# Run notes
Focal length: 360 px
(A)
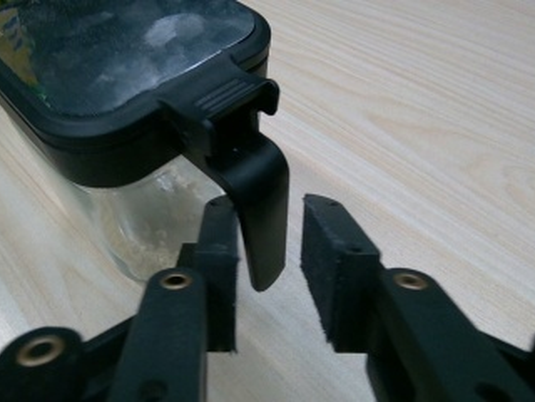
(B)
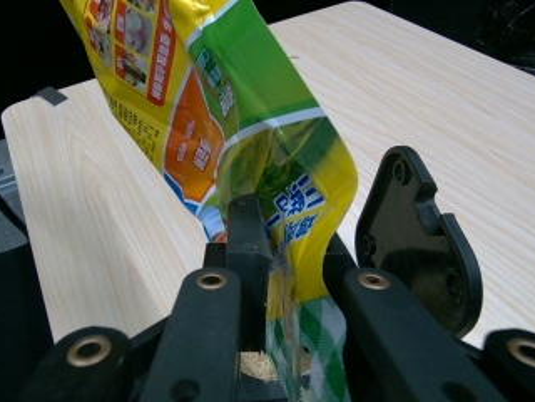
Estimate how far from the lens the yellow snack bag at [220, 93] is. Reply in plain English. From where the picture was taken, the yellow snack bag at [220, 93] is about 94 mm away.
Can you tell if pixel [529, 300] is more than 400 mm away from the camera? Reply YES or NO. NO
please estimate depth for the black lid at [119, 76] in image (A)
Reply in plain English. From where the picture was taken, the black lid at [119, 76] in image (A) is about 101 mm away.
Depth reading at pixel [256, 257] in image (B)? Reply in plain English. The camera sees pixel [256, 257] in image (B) at a depth of 80 mm.
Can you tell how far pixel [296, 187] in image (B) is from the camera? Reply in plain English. In camera coordinates, pixel [296, 187] in image (B) has a depth of 91 mm.
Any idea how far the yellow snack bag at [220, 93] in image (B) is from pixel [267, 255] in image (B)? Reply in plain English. The yellow snack bag at [220, 93] in image (B) and pixel [267, 255] in image (B) are 44 mm apart.
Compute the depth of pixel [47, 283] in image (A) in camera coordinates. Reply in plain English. Pixel [47, 283] in image (A) lies at roughly 145 mm from the camera.
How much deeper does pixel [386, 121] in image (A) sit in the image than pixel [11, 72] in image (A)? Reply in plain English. Behind pixel [11, 72] in image (A), at a greater camera distance, sits pixel [386, 121] in image (A), by 119 mm.
